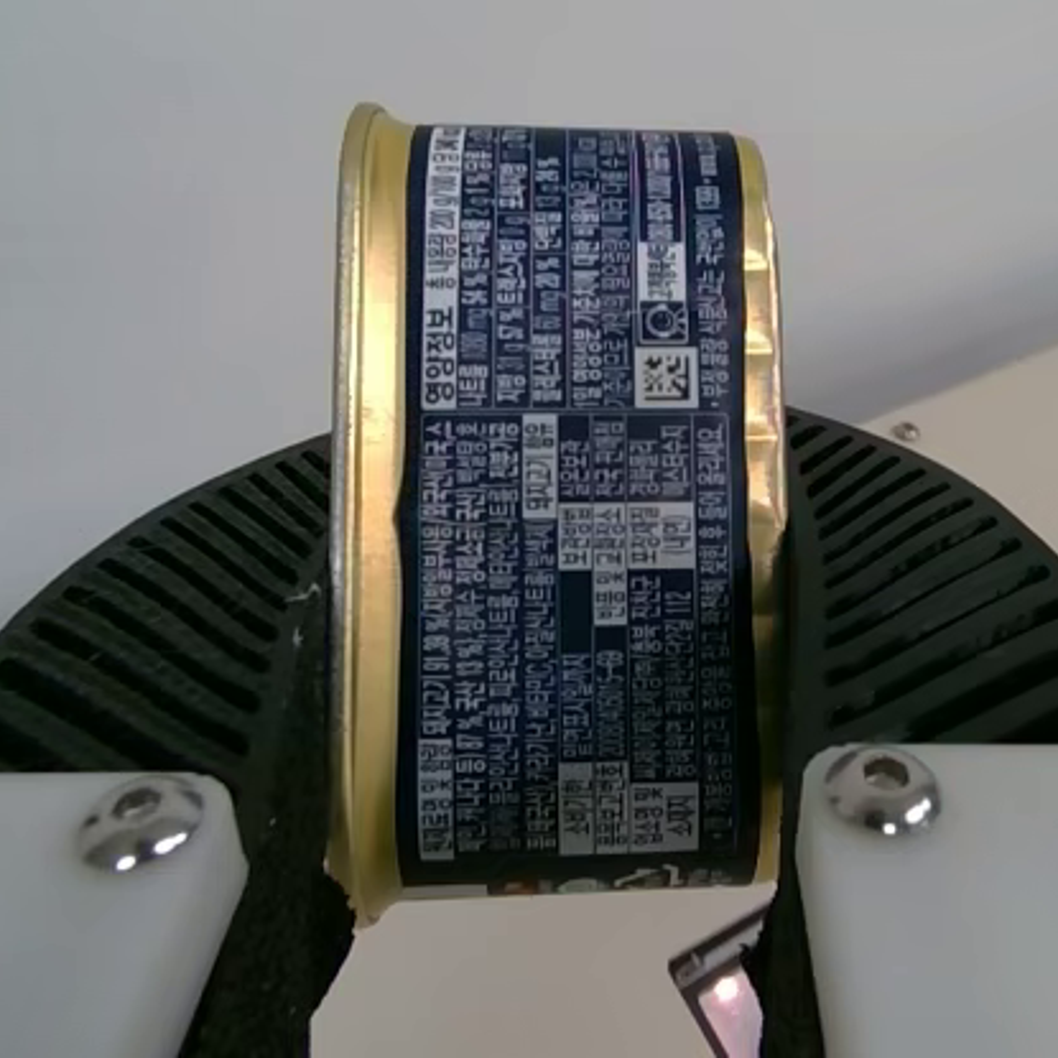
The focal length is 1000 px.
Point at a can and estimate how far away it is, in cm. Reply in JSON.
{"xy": [577, 498], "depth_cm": 10.3}
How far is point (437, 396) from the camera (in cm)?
10.3
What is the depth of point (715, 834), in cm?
10.1
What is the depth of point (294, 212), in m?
0.397
